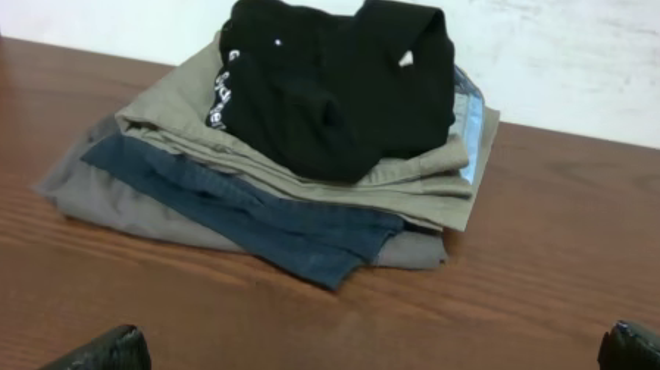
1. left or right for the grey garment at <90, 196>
It's left for the grey garment at <90, 196>.
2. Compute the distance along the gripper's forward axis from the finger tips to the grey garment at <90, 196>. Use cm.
The grey garment at <90, 196>: 22.9 centimeters.
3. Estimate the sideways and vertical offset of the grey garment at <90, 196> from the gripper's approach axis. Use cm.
It's 20.5 centimeters left and 8.8 centimeters down.
